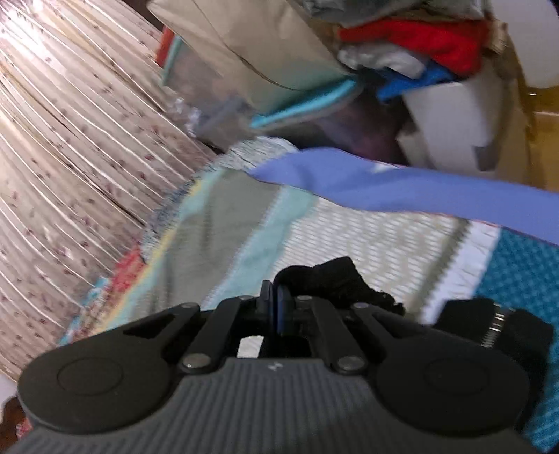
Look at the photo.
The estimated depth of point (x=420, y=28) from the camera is eighteen centimetres.
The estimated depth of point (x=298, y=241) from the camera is forty-three centimetres.
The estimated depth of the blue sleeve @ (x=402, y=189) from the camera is thirty-two centimetres.
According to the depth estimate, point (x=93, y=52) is eighty-four centimetres from the camera.
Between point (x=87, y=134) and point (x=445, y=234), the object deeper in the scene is point (x=87, y=134).
